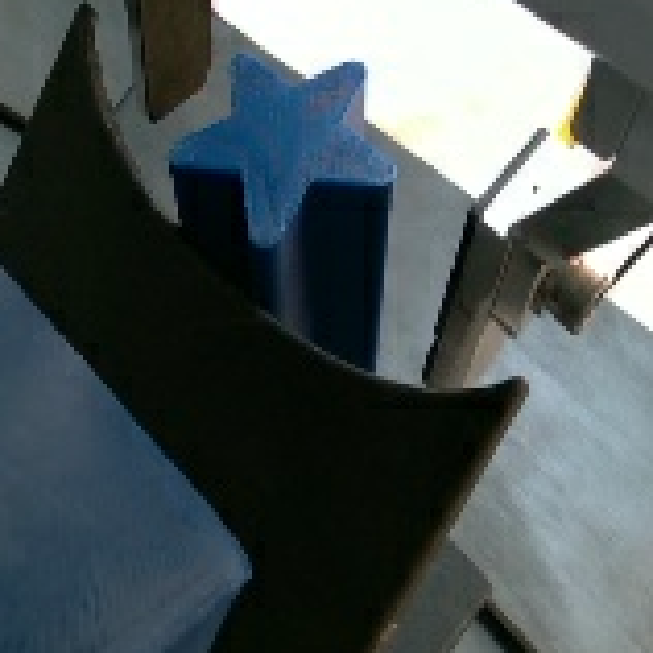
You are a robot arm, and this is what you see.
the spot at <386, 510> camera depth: 102 millimeters
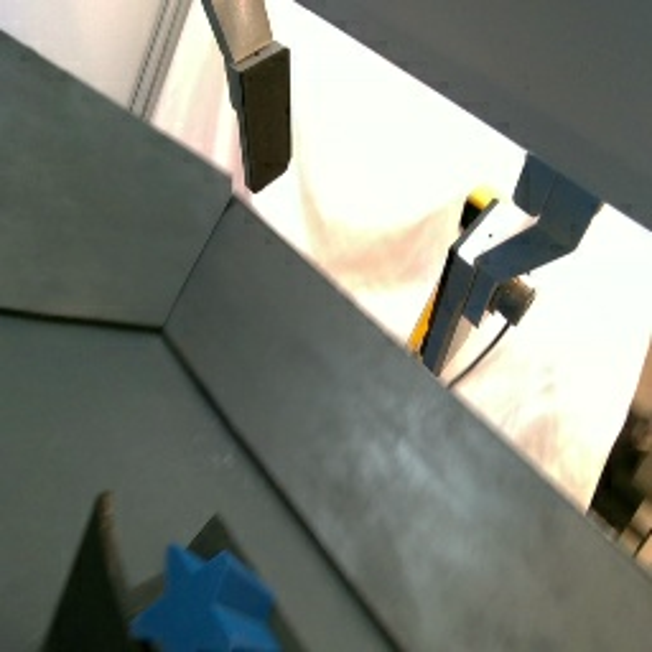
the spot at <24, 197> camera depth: 381 millimeters
